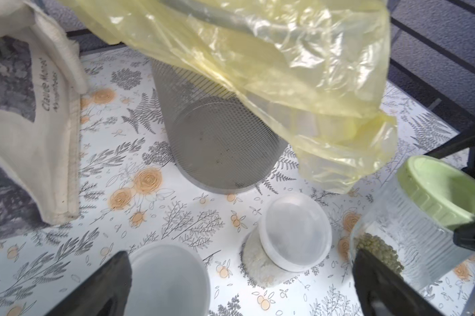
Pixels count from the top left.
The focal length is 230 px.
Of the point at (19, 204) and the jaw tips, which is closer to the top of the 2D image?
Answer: The point at (19, 204)
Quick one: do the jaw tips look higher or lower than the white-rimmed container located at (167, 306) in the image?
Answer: Higher
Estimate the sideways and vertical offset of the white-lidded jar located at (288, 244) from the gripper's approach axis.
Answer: Right: 1.7 inches, down: 3.4 inches
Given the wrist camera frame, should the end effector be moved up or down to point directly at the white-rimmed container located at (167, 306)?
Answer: Down
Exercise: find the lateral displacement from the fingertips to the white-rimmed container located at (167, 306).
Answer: Left: 1.5 inches
